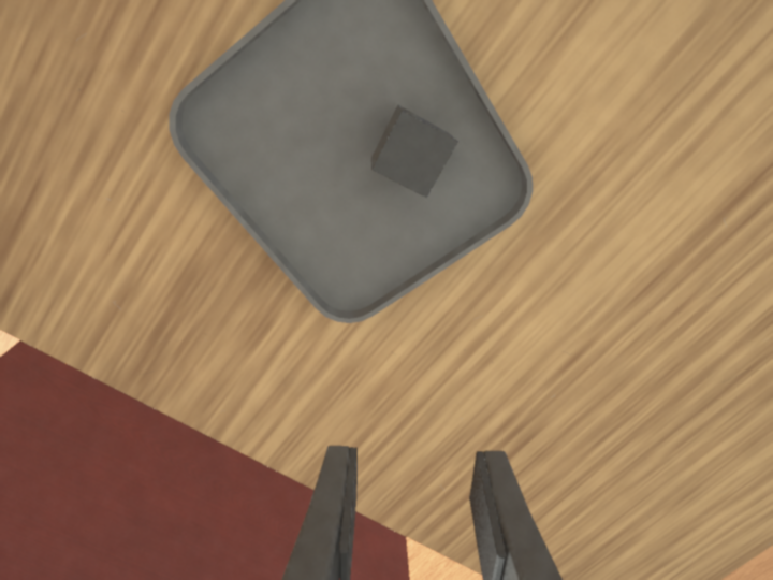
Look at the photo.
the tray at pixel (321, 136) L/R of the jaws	left
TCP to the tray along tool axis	16.5 cm
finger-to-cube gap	14.9 cm
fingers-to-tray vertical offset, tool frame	up by 6.2 cm
